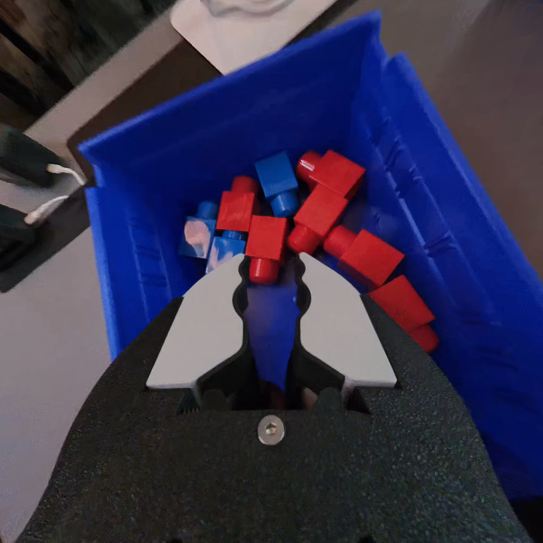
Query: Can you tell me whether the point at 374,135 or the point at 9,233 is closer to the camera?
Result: the point at 374,135
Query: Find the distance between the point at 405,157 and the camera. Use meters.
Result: around 0.146 m
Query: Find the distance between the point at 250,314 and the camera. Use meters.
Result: around 0.220 m
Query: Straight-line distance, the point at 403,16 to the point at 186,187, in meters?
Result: around 0.299 m
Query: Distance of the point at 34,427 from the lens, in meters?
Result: around 0.240 m
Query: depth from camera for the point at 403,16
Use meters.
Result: around 0.247 m
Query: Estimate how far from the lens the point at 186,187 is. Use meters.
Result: around 0.215 m
